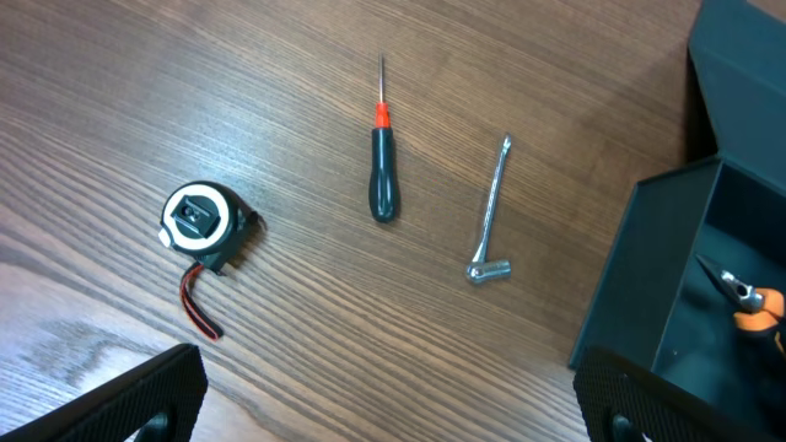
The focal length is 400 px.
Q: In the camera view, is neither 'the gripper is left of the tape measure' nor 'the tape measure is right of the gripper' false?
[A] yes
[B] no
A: B
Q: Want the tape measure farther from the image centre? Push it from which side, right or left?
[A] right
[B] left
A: A
